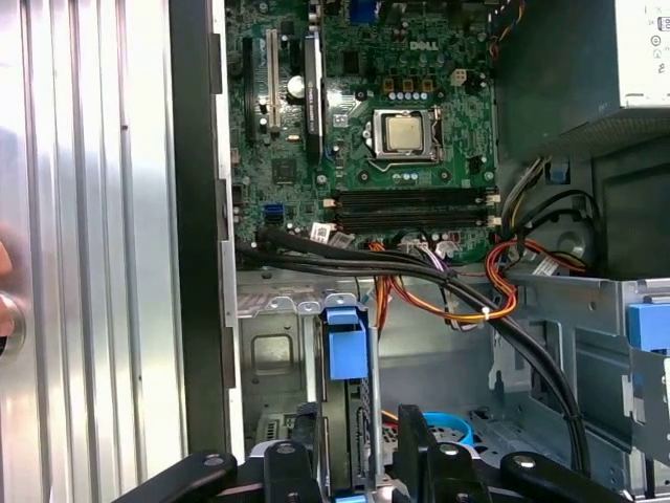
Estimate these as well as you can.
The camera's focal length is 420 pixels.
The blue bracket at x=348, y=330 — how wide is it in reality?
Answer: Somewhere near 2.1 cm.
Ranking the motherboard and the grey power supply box by distance from the camera, which comes out farther?
Answer: The motherboard is deeper.
What's the span of the blue bracket at x=348, y=330 along its longest direction?
Answer: Maybe 4.0 cm.
